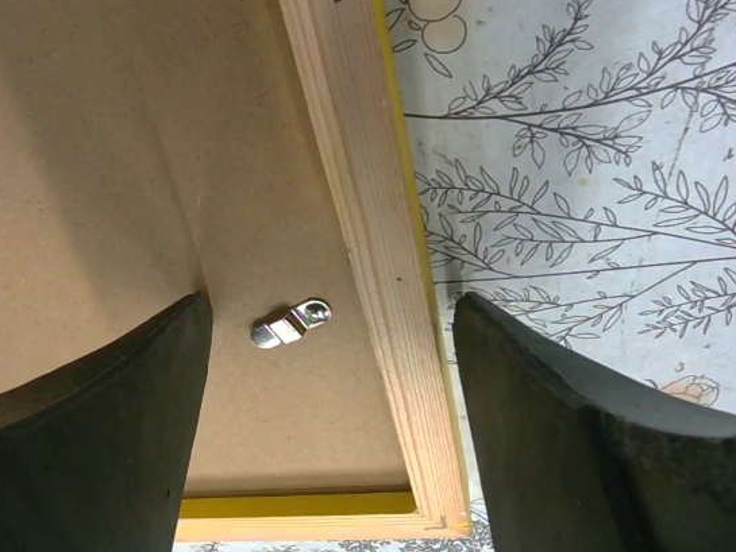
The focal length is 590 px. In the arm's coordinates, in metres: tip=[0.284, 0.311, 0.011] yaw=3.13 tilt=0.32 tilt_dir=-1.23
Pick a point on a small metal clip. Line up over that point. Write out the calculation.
Small metal clip: pixel (280, 329)
Going straight down, the gripper lands at: (331, 306)
Gap right in the picture ≈ -0.014 m
Gap up in the picture ≈ -0.006 m
Picture right, in the arm's axes = (cos(yaw), sin(yaw)) = (cos(3.13), sin(3.13)) = (-1.000, 0.012)
Picture up, in the arm's axes = (-sin(yaw), cos(yaw)) = (-0.012, -1.000)
Move = gap right × picture right + gap up × picture up = -0.014 × (-1.000, 0.012) + (-0.006) × (-0.012, -1.000) = (0.014, 0.006) m
Target = tip + move = (0.284, 0.311) + (0.014, 0.006) = (0.298, 0.317) m
Length of the move = √(0.014² + 0.006²) = 0.015 m
Lined up before moving (within 0.02 m)? 0.015 < 0.02, so yes
